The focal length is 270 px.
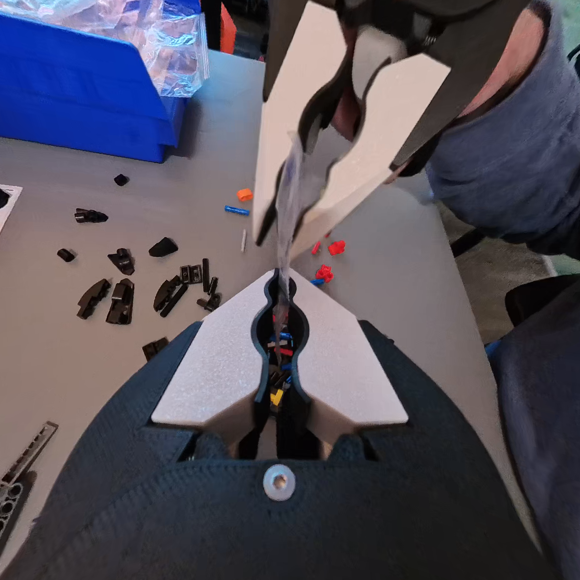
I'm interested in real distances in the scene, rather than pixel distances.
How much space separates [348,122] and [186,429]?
16.9 cm

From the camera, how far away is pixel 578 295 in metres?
0.274

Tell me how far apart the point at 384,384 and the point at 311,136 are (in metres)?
0.138

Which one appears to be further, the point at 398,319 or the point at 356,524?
the point at 398,319

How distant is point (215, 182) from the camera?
0.904 feet

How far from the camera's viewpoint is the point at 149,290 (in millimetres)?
212

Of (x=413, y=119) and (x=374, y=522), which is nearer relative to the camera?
(x=374, y=522)

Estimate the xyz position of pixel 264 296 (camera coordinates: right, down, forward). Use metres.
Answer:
(-0.011, 0.003, 0.108)

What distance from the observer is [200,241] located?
0.243m

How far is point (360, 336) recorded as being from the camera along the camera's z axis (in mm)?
89

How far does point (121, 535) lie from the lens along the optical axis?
4.1 cm

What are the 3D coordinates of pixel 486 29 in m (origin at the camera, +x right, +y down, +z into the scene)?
(0.073, -0.097, 0.105)

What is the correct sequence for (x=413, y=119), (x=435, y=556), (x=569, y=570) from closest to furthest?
(x=435, y=556) < (x=413, y=119) < (x=569, y=570)

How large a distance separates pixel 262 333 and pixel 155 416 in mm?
48

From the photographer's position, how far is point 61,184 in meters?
0.233

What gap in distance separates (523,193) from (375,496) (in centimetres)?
31.1

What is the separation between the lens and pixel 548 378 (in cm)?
23.0

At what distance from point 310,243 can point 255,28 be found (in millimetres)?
2528

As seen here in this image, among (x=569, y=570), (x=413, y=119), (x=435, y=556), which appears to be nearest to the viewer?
(x=435, y=556)

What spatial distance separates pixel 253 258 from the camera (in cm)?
24.8

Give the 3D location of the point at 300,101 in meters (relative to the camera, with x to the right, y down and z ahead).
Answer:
(0.004, -0.084, 0.122)

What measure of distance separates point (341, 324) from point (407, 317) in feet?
0.636

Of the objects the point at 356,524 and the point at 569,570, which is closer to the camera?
the point at 356,524
